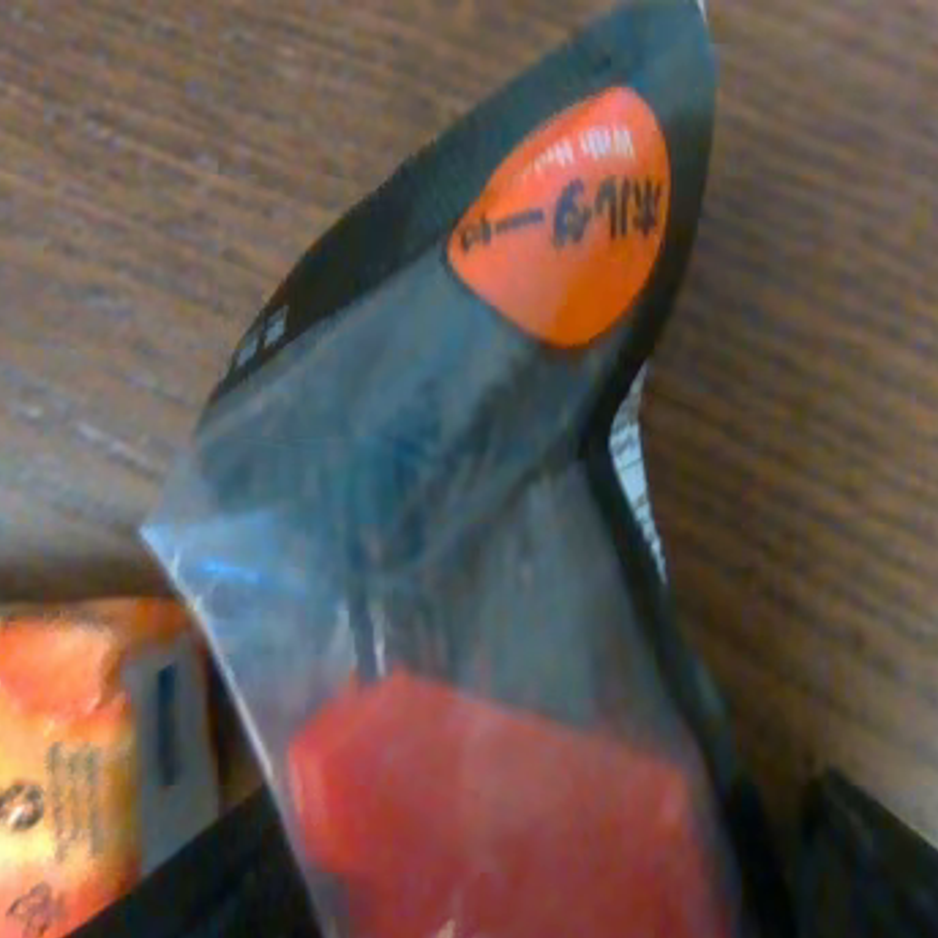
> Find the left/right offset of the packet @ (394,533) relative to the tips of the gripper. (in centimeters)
left: 1.3
